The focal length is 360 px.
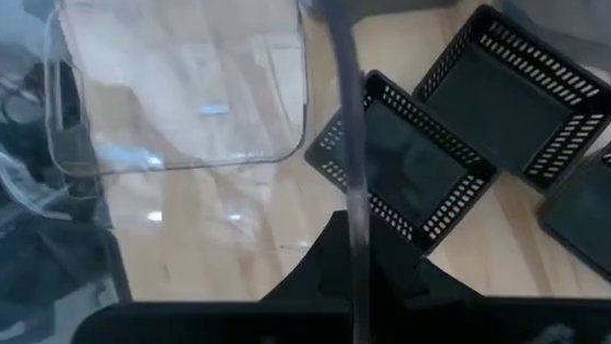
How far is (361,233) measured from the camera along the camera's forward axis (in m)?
0.089

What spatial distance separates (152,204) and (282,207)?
0.166 meters

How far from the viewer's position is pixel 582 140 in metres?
0.310

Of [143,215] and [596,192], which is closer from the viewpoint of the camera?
[596,192]

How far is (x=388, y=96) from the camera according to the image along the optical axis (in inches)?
14.44

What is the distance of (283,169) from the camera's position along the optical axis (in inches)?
16.43

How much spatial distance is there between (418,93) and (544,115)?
0.145 m

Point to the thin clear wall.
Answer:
(350, 173)

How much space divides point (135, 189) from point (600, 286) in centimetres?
53.2

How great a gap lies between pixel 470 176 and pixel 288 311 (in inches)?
14.76

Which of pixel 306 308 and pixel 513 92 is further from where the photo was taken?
pixel 513 92

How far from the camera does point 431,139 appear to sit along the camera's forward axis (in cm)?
38.0

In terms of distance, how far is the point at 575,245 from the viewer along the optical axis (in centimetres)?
35.5

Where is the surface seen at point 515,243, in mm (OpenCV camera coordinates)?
(224, 76, 369)

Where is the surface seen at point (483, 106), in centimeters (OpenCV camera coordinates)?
(19.3, -7.1, 37.3)

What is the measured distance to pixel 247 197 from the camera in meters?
0.427

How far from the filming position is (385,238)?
3.35 inches

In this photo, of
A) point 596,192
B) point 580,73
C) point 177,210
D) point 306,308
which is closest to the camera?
point 306,308
